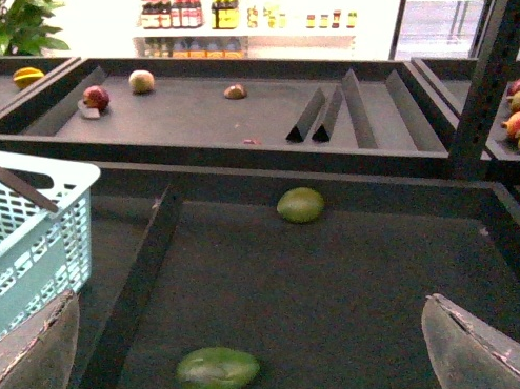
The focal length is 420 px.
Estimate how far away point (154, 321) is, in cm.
62.3
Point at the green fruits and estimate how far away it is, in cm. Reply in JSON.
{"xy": [217, 373], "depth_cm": 49.8}
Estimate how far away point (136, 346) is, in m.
0.585
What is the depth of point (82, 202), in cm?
57.3
